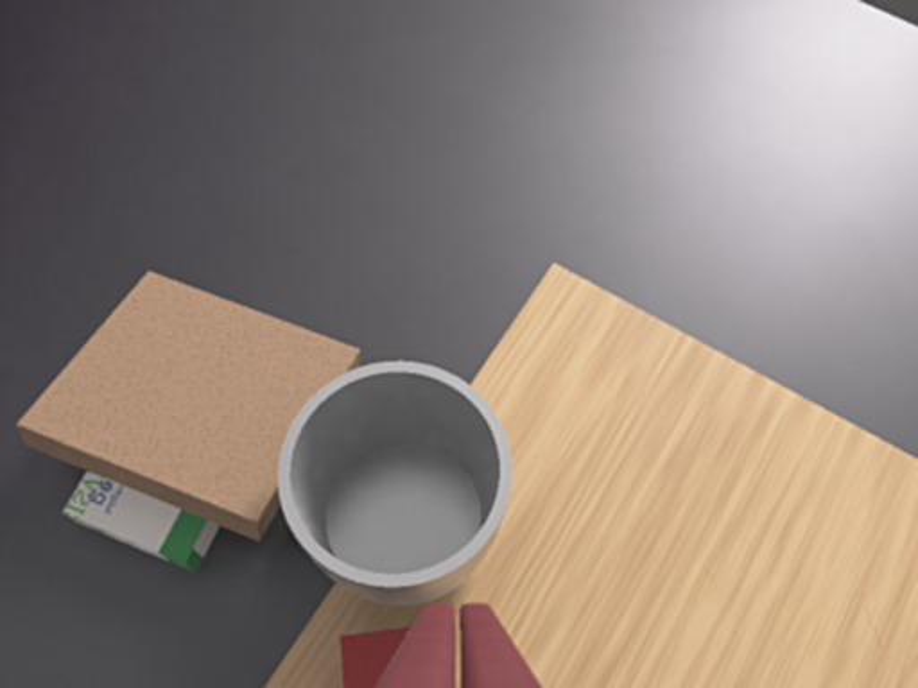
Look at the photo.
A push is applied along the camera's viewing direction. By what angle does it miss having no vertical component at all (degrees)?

~65°.

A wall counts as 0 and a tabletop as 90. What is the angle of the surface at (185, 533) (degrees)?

~90°.

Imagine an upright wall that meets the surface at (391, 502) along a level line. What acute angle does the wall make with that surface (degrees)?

~90°.

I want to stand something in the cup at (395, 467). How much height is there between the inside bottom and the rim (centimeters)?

~6.6 cm.

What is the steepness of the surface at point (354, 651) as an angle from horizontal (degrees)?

~0°.

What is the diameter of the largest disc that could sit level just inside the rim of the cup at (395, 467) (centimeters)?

~7.3 cm.

